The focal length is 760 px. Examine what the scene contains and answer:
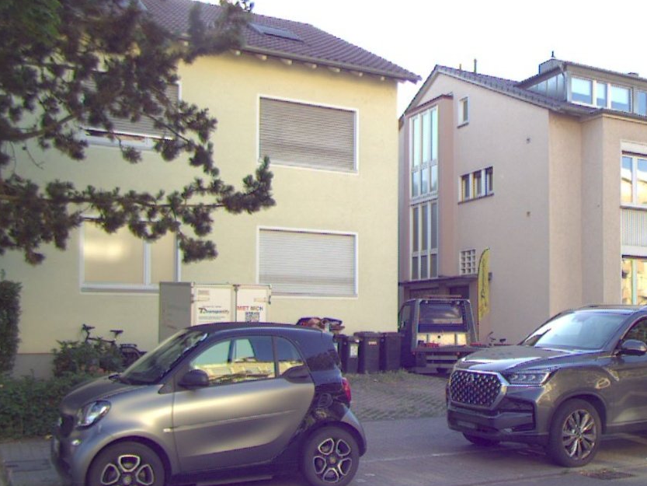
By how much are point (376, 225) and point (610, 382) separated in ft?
40.2

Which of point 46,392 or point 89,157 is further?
point 89,157

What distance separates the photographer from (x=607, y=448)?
8971 millimetres

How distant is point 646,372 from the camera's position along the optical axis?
8.80 meters

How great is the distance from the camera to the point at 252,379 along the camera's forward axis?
23.0 ft

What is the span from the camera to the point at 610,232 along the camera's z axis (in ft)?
74.4

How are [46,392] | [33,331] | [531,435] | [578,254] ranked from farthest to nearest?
[578,254]
[33,331]
[46,392]
[531,435]

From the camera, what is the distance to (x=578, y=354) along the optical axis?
27.6 ft

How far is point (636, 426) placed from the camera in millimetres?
10603

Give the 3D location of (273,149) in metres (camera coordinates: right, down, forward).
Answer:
(-1.20, -2.21, 19.61)

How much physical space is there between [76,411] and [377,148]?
49.1 feet

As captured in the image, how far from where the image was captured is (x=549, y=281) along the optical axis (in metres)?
22.8

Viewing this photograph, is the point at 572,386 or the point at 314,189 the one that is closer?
the point at 572,386

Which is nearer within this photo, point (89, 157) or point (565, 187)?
point (89, 157)

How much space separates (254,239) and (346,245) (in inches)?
98.2

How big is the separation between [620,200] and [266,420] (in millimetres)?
18693

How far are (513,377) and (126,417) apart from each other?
4107mm

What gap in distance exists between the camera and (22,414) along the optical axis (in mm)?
10038

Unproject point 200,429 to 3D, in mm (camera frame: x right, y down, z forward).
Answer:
(-1060, 1576, 6781)

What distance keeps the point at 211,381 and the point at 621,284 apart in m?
22.8

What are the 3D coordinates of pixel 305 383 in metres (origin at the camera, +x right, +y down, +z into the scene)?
(-0.16, 1.28, 7.24)

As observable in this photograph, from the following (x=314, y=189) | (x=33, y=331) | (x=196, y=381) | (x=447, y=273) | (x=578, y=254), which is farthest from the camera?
(x=447, y=273)

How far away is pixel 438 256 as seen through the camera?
90.3 feet
